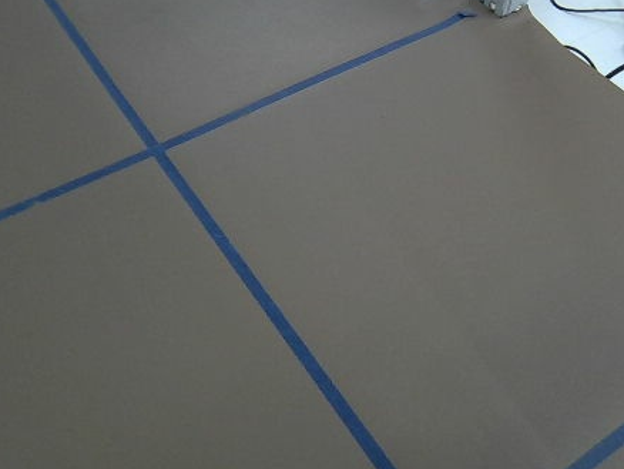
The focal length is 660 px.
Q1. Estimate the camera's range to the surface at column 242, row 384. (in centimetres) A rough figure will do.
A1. About 44 cm.

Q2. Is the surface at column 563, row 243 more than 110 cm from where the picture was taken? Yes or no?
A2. No.

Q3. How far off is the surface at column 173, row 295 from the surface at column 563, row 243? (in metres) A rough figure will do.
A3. About 0.30 m.

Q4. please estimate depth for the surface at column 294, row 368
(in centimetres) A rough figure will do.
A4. About 44 cm.

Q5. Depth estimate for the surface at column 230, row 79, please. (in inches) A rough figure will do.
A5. About 25 in.

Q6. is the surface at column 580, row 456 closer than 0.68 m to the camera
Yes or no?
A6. Yes.

